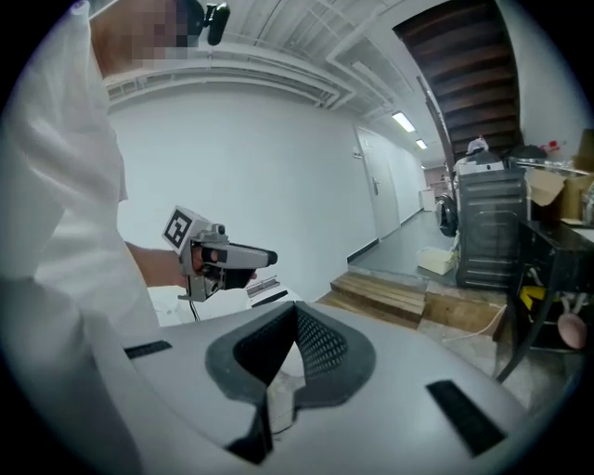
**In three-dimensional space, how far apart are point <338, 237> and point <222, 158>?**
About 4.9 ft, straight-line.

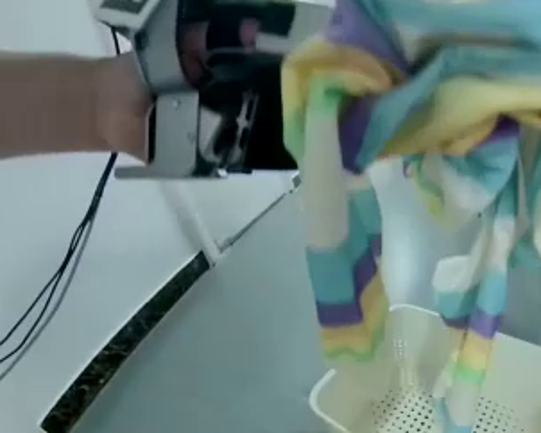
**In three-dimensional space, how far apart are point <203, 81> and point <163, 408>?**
About 2.4 ft, straight-line.

